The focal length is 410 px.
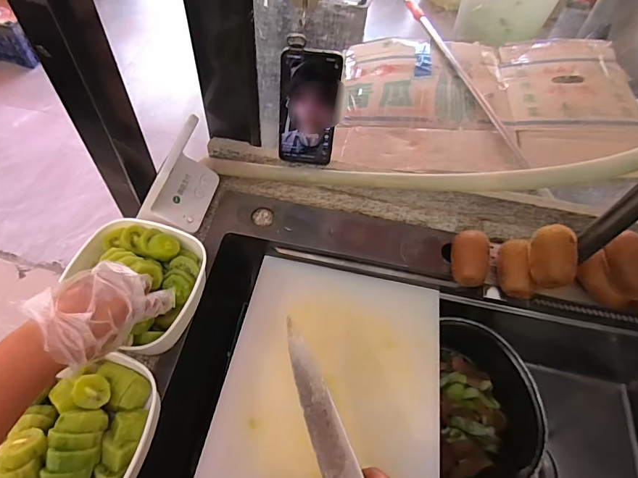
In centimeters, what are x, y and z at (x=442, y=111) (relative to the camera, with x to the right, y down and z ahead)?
(31.7, -33.0, 109.9)

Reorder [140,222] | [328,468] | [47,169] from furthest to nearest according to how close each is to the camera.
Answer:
1. [47,169]
2. [140,222]
3. [328,468]

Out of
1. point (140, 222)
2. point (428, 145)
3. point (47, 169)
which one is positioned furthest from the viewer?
point (47, 169)

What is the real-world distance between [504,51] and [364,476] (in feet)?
4.144

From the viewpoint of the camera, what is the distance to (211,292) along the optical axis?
61.3 cm

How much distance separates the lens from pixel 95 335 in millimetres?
363

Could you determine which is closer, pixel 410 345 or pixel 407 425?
pixel 407 425

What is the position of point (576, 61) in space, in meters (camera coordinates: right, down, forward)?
(0.697, -0.483, 1.184)

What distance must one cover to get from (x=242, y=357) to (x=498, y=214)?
0.419m

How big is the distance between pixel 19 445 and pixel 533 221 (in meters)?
0.682

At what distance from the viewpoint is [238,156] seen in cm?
62.9

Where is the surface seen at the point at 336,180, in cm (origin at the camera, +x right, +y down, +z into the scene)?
(2.2, -7.8, 55.6)

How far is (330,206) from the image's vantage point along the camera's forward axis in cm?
64.1

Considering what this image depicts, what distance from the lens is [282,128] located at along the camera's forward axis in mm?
576

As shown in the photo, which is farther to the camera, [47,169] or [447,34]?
[447,34]

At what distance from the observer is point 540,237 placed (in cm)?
53.2

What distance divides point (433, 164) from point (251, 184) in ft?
1.661

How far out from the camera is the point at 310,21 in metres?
0.479

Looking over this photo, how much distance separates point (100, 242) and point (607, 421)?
84.3cm

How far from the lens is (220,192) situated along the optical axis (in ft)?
2.100

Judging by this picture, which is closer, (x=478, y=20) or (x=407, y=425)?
(x=407, y=425)

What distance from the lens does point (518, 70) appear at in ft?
3.900

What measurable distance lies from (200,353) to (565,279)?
1.579 ft
